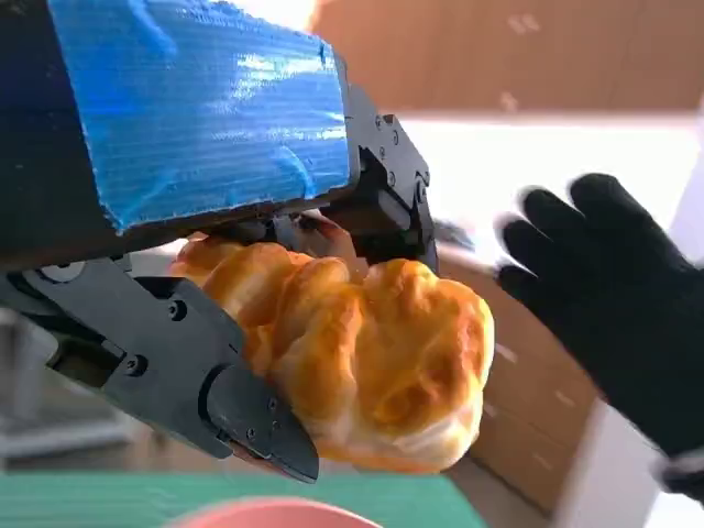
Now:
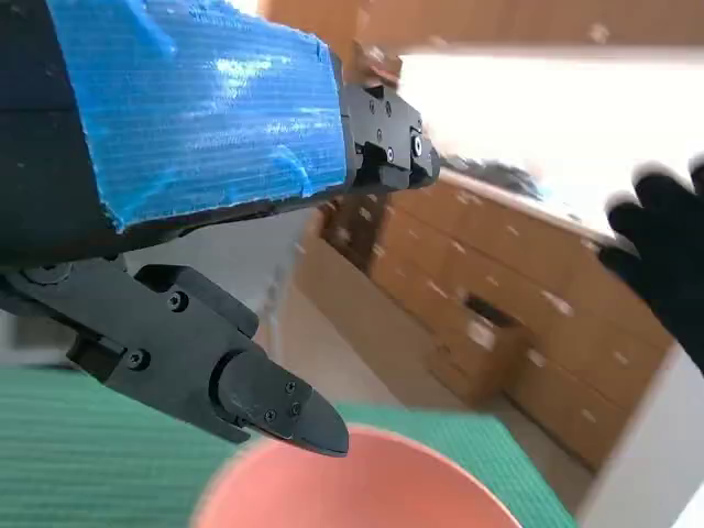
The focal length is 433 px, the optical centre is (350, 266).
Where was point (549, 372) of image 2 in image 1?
[500, 420]
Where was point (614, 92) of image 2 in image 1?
[529, 152]
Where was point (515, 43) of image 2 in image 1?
[438, 110]
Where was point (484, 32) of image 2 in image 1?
[410, 100]
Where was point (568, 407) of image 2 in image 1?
[522, 455]
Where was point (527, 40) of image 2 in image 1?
[448, 107]
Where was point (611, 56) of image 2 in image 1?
[522, 120]
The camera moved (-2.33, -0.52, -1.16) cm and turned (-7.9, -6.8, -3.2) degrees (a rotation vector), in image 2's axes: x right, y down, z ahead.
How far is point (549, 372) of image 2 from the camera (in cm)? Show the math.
Same point in image 1: (500, 420)
Lens distortion: small
With the camera's turn undone = (500, 420) rotated by (7.9, 6.8, 3.2) degrees = (545, 371)
Parallax in x = 545 - 549 = -4 px, too small to triangulate
Depth by eye ≈ 178.5 cm
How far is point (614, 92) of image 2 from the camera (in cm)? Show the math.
Same point in image 1: (529, 152)
Lens distortion: small
With the camera's turn undone = (529, 152) rotated by (7.9, 6.8, 3.2) degrees = (612, 89)
Parallax in y = 89 - 92 = -3 px, too small to triangulate
Depth by eye ≈ 185.1 cm
